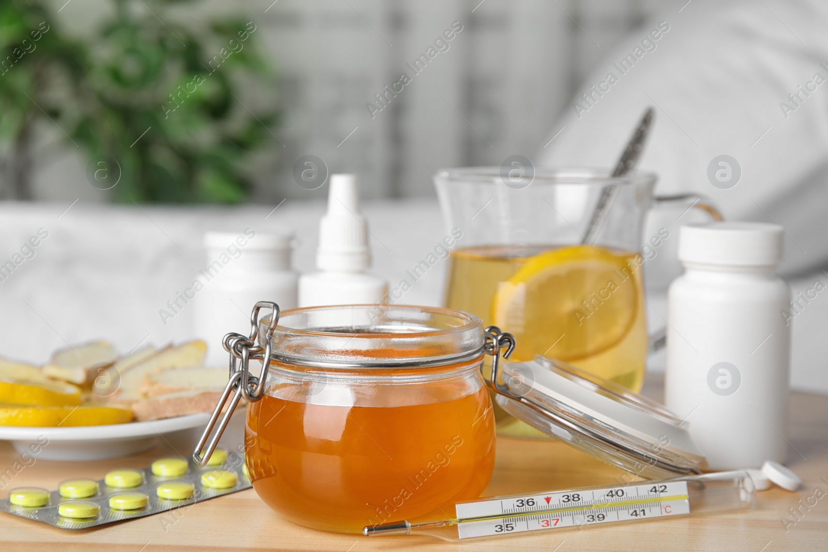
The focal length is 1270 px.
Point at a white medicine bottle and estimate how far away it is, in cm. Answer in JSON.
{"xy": [729, 343], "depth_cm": 44.1}
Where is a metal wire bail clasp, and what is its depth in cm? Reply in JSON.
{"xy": [239, 377], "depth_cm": 38.4}
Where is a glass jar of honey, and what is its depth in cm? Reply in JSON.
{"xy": [364, 412], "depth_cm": 36.6}
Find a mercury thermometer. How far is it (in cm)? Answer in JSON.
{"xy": [585, 507], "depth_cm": 39.4}
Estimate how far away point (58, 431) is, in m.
0.423
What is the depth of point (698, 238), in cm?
44.2
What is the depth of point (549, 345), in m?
0.476
